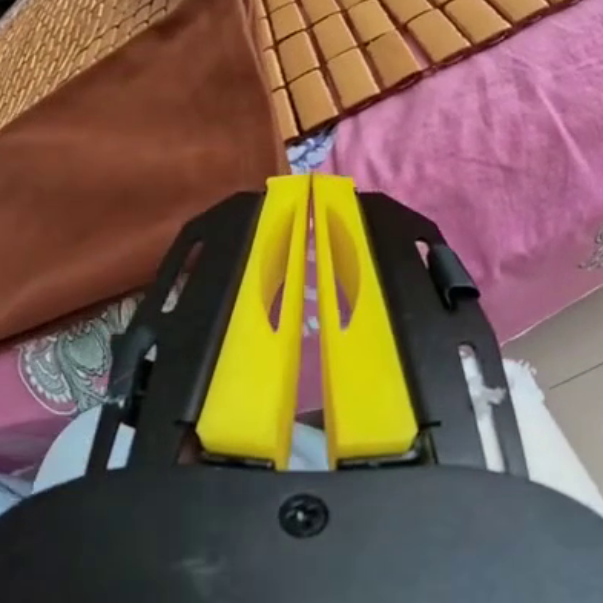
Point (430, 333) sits 3 inches from the camera.
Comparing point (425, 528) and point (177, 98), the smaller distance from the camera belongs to point (425, 528).
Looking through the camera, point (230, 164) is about 10 inches away.
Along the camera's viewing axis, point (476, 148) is 8 inches out.
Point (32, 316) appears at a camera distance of 13 inches.
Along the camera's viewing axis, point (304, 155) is 10 inches out.
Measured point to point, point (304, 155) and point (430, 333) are 8 inches apart.
